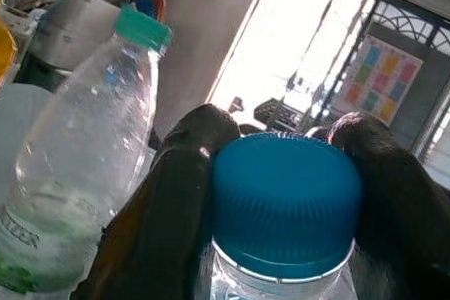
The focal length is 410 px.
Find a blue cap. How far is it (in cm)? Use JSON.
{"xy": [287, 189], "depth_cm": 7.2}
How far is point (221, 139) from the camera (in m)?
0.09
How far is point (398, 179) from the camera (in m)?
0.07
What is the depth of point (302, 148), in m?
0.08
